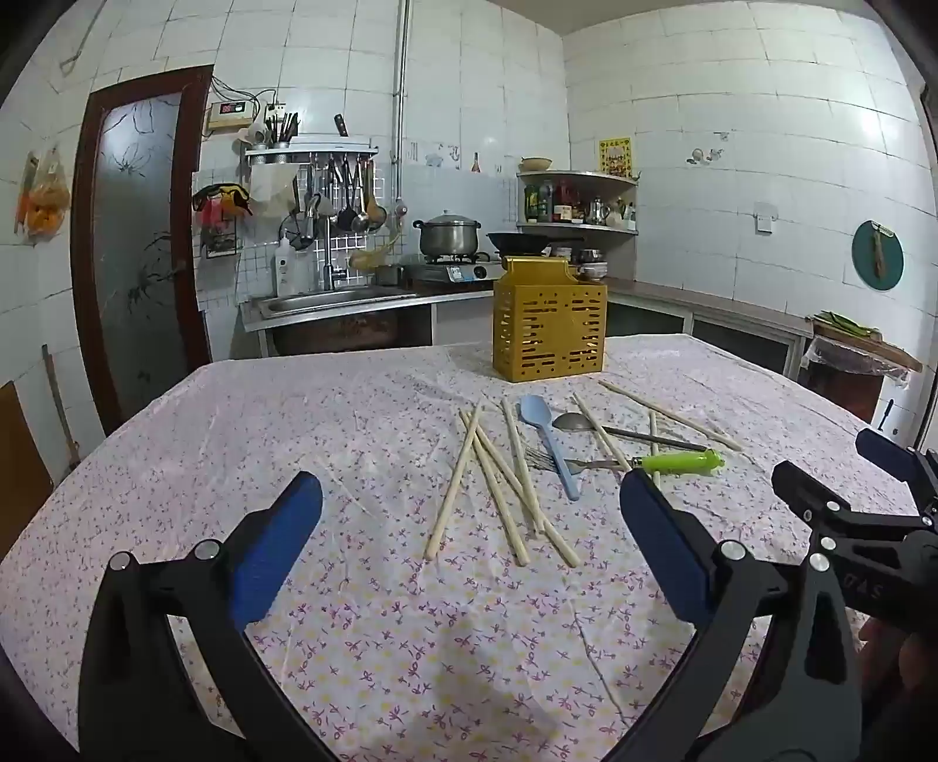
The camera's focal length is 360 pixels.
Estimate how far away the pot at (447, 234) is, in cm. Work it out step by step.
Actual size ≈ 23.2 cm
Opposite edges: (420, 234), (476, 232)
Size in the image = √((476 − 420)² + (234 − 232)²) = 56 px
Depth = focal length × actual size / size in the image = 360 × 23.2 / 56 = 149.1 cm
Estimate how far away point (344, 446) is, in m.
0.323
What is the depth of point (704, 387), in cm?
45.1
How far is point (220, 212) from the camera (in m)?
1.100
